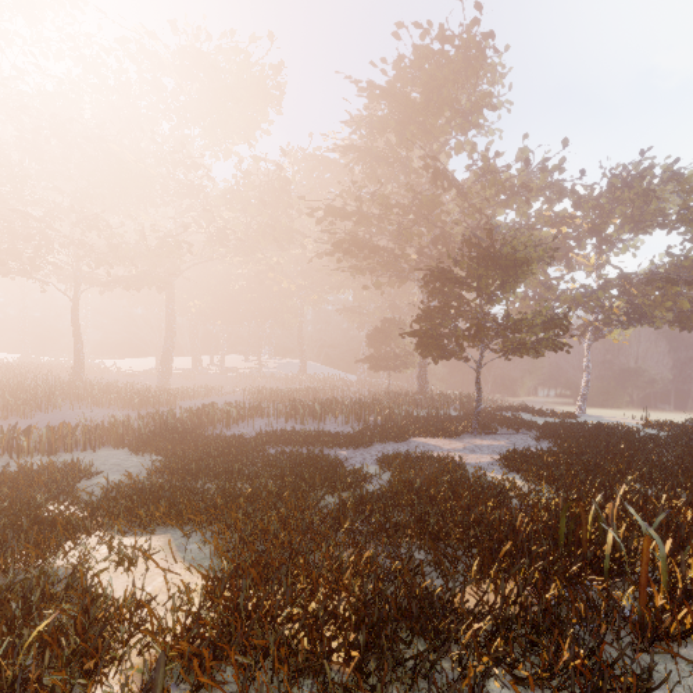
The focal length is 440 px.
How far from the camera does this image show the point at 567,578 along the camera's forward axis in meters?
5.78

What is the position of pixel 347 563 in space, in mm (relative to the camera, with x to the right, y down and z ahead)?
(22, 3002, 5915)

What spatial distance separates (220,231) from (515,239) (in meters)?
30.6

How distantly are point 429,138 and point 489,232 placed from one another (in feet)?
54.0

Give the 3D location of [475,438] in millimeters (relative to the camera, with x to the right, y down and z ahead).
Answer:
(5501, 3954, 18613)

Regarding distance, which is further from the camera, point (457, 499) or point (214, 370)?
point (214, 370)

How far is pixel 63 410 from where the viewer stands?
93.1 feet

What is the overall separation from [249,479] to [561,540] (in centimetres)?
693

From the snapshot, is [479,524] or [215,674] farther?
[479,524]

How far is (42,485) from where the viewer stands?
31.8 feet

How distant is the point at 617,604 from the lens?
17.6 ft

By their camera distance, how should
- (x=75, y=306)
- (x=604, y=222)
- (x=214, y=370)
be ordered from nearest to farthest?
(x=604, y=222), (x=75, y=306), (x=214, y=370)

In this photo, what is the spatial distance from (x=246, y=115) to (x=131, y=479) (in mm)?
49442

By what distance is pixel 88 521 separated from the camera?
773 centimetres

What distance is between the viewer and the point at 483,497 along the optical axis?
885cm

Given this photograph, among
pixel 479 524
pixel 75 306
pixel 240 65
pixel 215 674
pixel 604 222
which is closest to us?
pixel 215 674

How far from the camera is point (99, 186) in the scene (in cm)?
3746

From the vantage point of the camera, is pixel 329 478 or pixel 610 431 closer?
pixel 329 478

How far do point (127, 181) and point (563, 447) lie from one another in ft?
121

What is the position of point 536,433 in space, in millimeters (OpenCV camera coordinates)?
(8025, 3743, 18443)

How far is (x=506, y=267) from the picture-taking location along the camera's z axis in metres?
18.6

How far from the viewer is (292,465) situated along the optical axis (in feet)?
40.6

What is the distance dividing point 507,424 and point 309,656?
1887 centimetres
